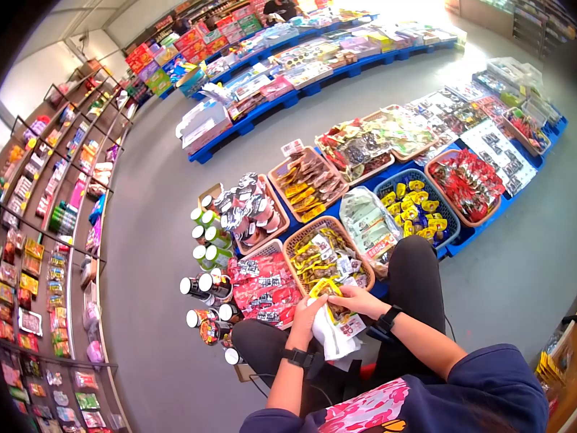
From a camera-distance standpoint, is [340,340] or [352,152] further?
[352,152]

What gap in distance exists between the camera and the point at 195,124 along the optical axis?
1541mm

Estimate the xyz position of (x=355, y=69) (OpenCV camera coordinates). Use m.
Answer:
(0.513, -1.218, 1.466)

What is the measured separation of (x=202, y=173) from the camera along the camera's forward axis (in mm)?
1610

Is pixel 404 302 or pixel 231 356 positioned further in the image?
pixel 231 356

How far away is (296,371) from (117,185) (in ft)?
10.94

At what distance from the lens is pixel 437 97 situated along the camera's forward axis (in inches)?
39.75

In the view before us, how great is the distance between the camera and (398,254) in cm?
47.8

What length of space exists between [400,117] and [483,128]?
21.75 inches

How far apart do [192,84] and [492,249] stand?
3173mm

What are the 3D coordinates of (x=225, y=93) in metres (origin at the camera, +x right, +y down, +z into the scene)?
(-0.528, -1.011, 1.568)

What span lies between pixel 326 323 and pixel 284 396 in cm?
18.7

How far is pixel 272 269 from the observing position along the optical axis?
847 millimetres

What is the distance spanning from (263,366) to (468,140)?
4.358ft

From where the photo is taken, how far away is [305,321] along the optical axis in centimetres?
44.2

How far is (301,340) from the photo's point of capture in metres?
0.42

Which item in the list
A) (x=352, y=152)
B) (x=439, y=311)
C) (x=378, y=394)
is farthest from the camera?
(x=352, y=152)

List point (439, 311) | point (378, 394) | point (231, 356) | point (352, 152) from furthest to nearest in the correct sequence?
1. point (352, 152)
2. point (231, 356)
3. point (439, 311)
4. point (378, 394)

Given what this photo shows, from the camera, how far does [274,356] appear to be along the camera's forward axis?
453 mm

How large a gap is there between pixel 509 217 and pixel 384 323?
0.97m

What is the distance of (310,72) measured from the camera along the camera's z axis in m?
1.40

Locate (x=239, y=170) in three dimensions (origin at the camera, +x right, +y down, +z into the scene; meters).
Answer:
(-0.326, -0.306, 1.428)
